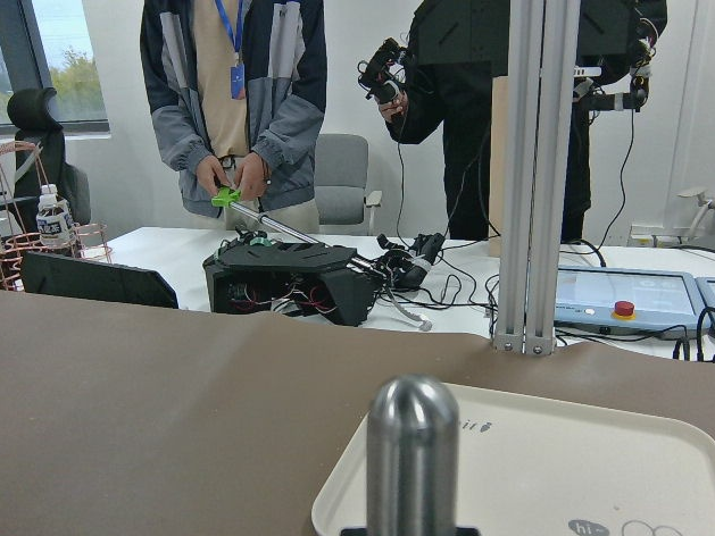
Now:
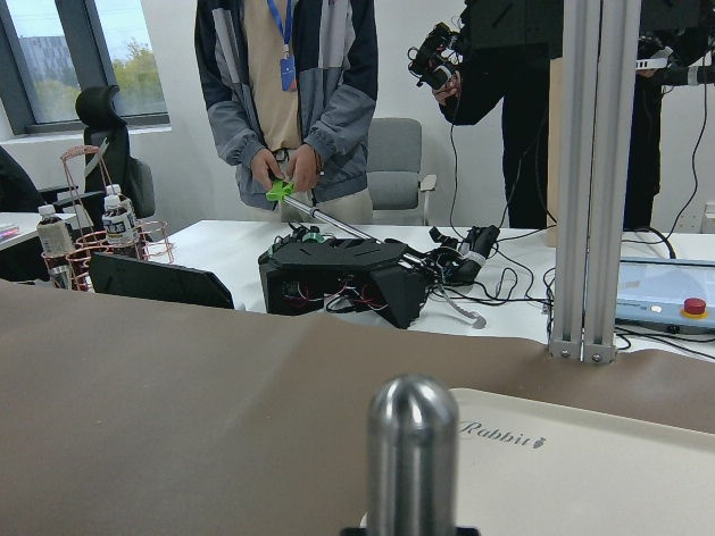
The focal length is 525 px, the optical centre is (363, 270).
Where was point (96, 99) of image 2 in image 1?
[30, 100]
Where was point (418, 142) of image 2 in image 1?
[365, 159]
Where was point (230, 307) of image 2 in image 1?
[174, 307]
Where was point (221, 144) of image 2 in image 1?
[165, 149]
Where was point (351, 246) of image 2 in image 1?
[300, 250]
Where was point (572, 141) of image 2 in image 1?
[516, 140]
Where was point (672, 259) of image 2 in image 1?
[603, 267]
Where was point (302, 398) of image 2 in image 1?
[251, 391]
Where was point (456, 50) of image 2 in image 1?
[404, 66]
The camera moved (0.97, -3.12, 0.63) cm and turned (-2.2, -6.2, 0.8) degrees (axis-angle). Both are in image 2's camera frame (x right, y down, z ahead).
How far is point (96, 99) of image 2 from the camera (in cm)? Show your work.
Same point in image 1: (30, 100)
Lens distortion: small
Corrected for the turn = (30, 100) rotated by (2.2, 6.2, -0.8) degrees = (99, 92)
Parallax in y = 92 - 99 = -7 px, too small to triangulate
Depth ≈ 255.5 cm
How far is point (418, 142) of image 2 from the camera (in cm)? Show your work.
Same point in image 1: (365, 159)
Lens distortion: small
Corrected for the turn = (365, 159) rotated by (2.2, 6.2, -0.8) degrees = (421, 137)
Parallax in y = 137 - 142 = -5 px, too small to triangulate
Depth ≈ 248.4 cm
